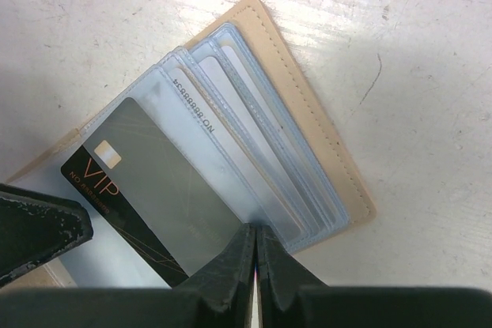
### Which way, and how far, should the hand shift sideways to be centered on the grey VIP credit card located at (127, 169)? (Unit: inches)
Left 2.2 in

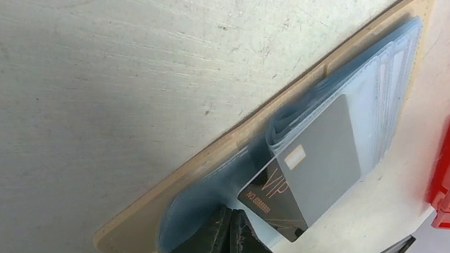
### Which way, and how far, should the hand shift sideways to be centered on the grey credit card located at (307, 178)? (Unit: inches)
Right 1.3 in

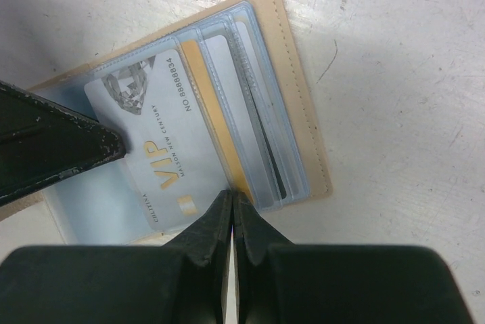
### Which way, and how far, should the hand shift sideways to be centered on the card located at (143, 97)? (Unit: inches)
Left 1.7 in

